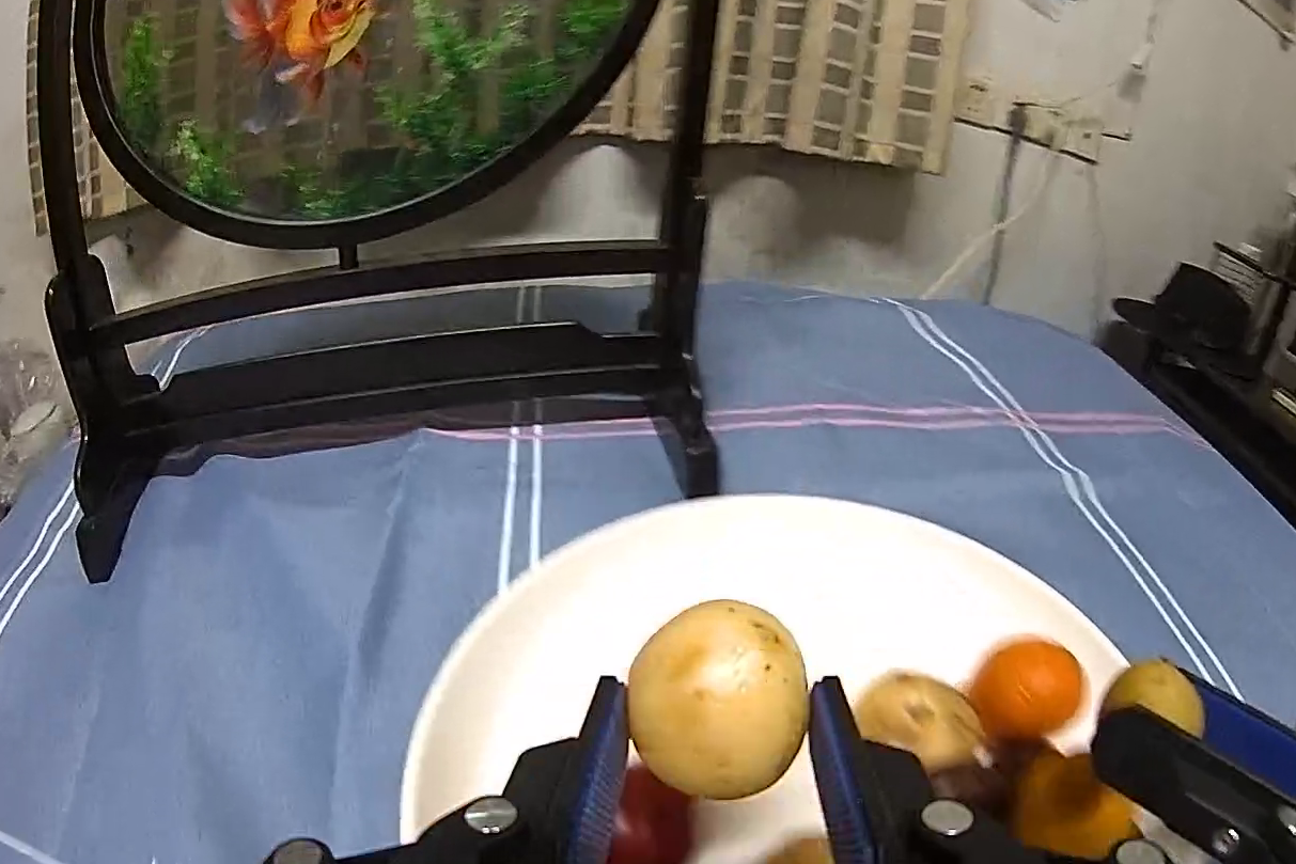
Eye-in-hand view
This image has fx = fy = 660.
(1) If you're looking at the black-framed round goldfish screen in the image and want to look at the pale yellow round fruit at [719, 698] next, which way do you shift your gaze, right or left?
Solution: Right.
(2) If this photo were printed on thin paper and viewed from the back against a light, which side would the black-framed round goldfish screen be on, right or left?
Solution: Right.
